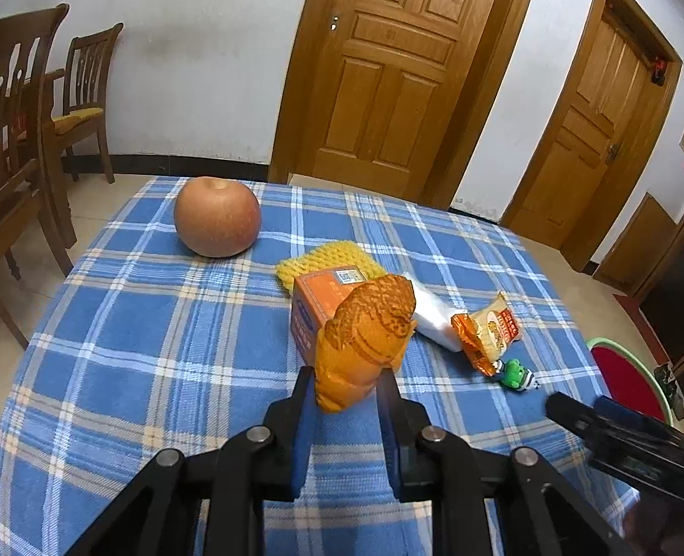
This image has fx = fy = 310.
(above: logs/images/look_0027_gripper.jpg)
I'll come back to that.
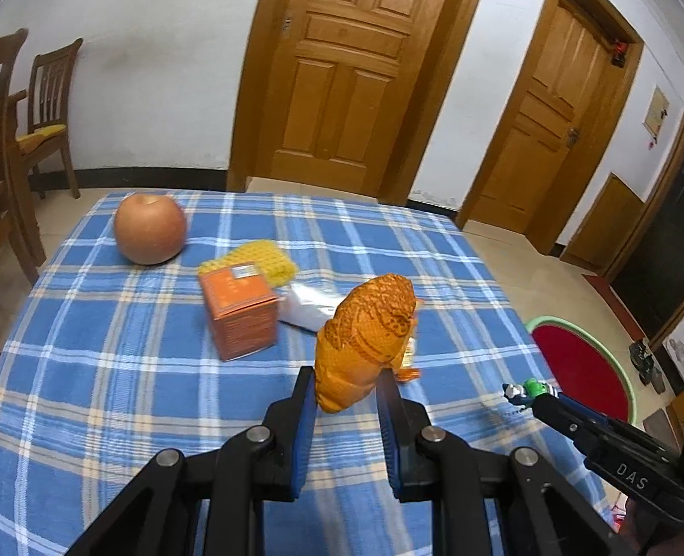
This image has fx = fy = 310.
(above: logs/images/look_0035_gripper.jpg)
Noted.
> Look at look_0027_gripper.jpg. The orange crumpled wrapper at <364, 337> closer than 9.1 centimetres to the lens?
nope
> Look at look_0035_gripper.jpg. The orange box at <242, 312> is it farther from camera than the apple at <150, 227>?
nope
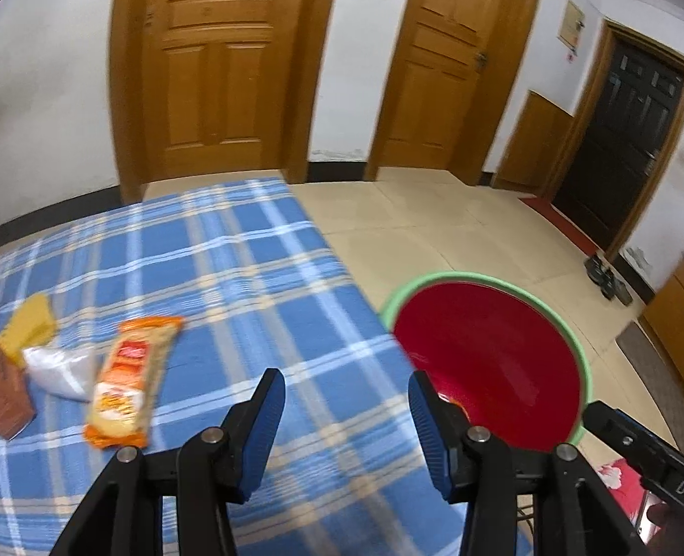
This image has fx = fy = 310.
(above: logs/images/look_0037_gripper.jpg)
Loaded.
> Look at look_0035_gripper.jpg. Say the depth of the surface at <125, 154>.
about 124.2 centimetres
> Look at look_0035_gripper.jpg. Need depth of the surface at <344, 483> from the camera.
about 15.7 centimetres
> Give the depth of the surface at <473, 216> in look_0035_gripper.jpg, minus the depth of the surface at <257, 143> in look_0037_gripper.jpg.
48.4 centimetres
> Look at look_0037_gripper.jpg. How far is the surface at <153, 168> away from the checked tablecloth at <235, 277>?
about 159.2 centimetres
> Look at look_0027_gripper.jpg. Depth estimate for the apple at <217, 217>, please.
about 21.7 centimetres
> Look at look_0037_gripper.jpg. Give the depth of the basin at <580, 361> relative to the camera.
about 25.0 centimetres
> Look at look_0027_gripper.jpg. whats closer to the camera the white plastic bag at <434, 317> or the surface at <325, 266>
the white plastic bag at <434, 317>
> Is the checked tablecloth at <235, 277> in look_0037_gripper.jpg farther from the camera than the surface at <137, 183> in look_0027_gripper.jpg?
nope
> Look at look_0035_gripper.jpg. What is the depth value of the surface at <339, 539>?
about 12.8 centimetres
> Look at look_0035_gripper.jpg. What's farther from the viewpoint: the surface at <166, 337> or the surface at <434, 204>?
the surface at <434, 204>
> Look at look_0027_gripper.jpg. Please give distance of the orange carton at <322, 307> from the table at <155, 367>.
about 11.5 centimetres
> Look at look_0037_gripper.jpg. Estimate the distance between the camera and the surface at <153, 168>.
about 137.2 centimetres
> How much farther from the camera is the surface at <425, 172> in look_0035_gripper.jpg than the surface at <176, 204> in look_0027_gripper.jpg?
134.4 centimetres
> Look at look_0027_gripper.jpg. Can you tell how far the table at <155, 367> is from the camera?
about 16.3 centimetres
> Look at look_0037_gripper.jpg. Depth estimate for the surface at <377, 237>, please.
about 134.0 centimetres
